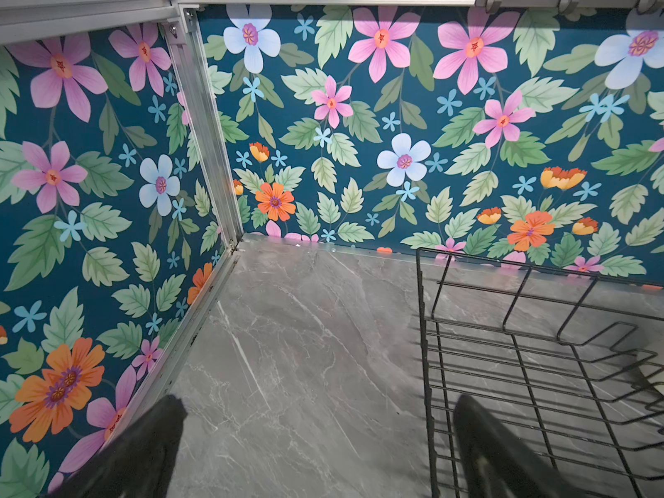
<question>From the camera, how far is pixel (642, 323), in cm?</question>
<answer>48.6</answer>
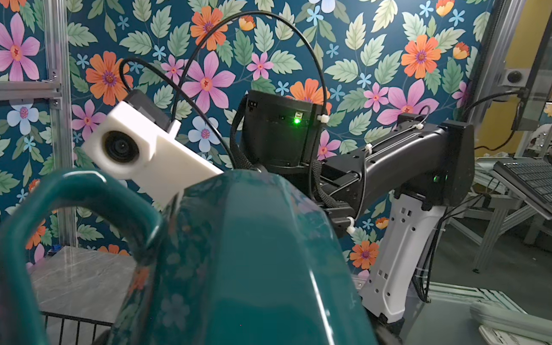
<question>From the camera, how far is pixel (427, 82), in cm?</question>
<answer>73.5</answer>
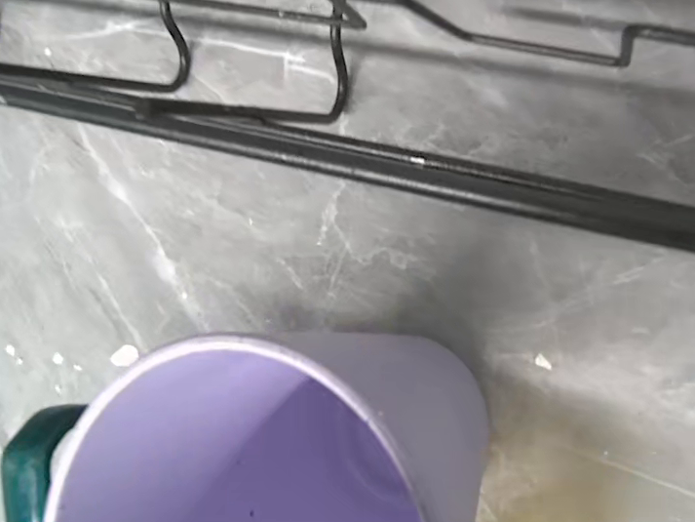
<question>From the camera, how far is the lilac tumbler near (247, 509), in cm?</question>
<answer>20.2</answer>
